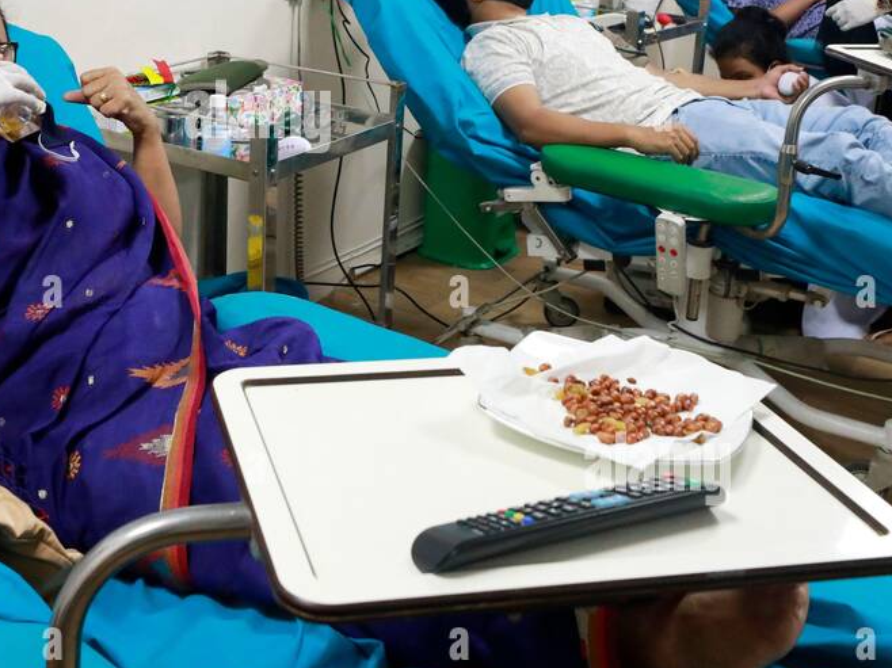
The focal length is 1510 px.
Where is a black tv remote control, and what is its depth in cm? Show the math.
Pixel: (556, 520)
Edge pixels: (411, 556), (721, 488)
Span in pixels = √((721 - 411)² + (556 - 488)²) = 317 px
Real span ≈ 20.6 cm
Depth = focal length × real span / span in pixels = 1510 × 20.6 / 317 = 98.1 cm
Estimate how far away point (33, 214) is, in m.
1.656
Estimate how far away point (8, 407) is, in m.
1.555
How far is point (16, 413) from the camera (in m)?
1.550
